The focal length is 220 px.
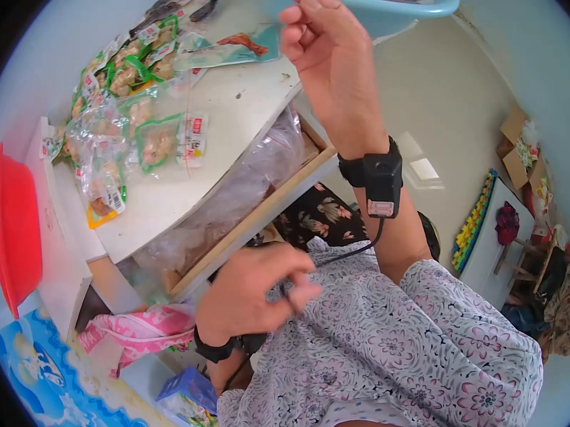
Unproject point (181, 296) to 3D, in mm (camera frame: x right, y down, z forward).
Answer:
(-196, 150, 354)

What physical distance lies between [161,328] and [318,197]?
37.7 centimetres

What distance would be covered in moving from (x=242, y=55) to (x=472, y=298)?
16.72 inches

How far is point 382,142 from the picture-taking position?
0.183 metres

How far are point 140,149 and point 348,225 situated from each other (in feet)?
1.278

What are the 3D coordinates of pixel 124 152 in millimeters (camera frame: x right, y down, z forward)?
(-270, -102, 283)

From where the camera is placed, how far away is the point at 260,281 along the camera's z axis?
0.193 metres

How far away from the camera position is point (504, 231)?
68.6 centimetres

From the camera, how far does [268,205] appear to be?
0.344 metres

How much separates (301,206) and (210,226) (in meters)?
0.178

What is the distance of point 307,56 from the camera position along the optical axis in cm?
17.4

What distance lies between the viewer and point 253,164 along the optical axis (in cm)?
37.2

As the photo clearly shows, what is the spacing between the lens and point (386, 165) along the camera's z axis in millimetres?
158

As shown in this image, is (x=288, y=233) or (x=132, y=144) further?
(x=288, y=233)

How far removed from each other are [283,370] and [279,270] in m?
0.141

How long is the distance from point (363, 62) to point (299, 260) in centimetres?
18.1

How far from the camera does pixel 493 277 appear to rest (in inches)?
28.16

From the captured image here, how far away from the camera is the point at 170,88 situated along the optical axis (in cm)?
26.4

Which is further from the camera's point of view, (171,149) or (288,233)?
(288,233)

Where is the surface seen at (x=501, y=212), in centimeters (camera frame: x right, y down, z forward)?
(109.0, -1.7, 70.4)
